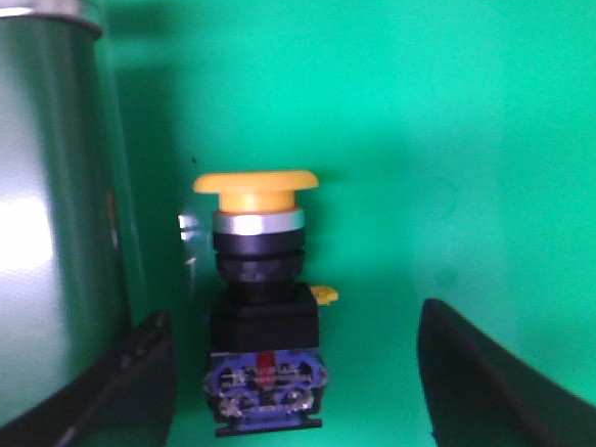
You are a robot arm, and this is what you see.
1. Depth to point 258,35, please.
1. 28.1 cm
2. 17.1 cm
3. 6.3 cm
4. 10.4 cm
2.
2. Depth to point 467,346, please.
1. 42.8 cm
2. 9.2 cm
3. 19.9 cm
2.
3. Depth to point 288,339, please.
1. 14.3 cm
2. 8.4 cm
1.
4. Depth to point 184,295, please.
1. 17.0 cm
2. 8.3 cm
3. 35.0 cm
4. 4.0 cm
1.
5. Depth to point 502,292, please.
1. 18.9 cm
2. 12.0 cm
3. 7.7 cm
1.
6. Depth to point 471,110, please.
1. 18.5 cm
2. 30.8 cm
1.
